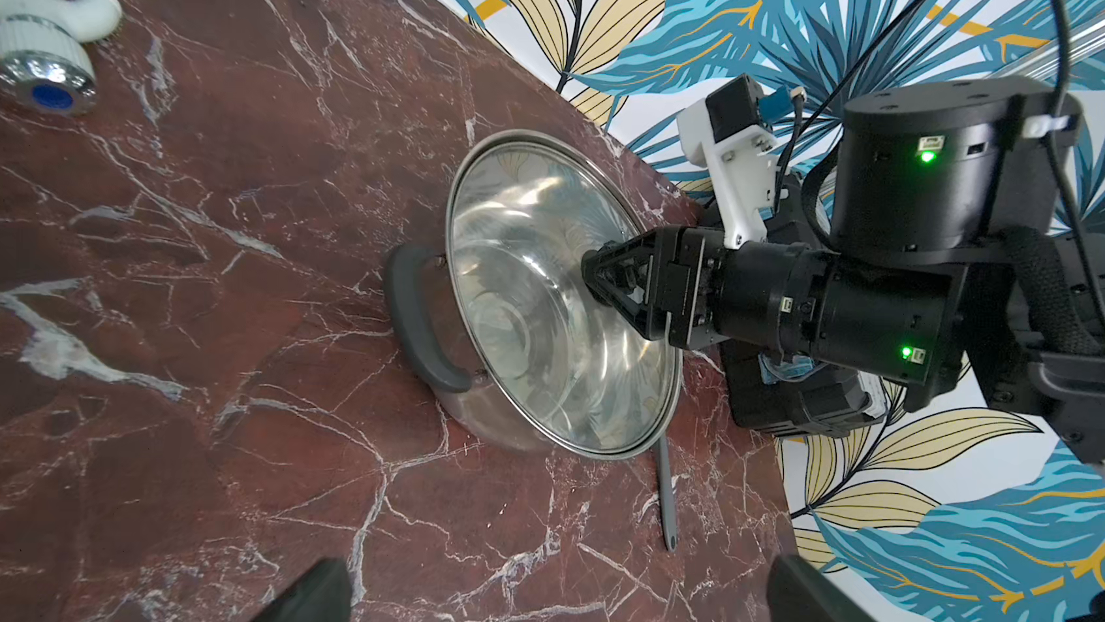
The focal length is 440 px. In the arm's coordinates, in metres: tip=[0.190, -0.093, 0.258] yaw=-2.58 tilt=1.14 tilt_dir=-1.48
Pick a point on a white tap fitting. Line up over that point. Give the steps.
White tap fitting: pixel (44, 70)
Going straight down, the gripper lands at: (257, 568)
Gap right in the image ~ -0.163 m
Gap up in the image ~ 0.217 m
Image right, in the arm's axes = (cos(yaw), sin(yaw)) = (cos(-2.58), sin(-2.58)) = (-0.846, -0.533)
Image up, in the arm's axes = (-sin(yaw), cos(yaw)) = (0.533, -0.846)
Move = gap right * image right + gap up * image up = -0.163 * (-0.846, -0.533) + 0.217 * (0.533, -0.846) = (0.254, -0.097) m
Target = tip + move = (0.190, -0.093) + (0.254, -0.097) = (0.444, -0.190) m
Distance to move = sqrt(0.254**2 + (-0.097)**2) = 0.272 m
Lined up already (within 0.02 m)? 0.272 >= 0.02, so no
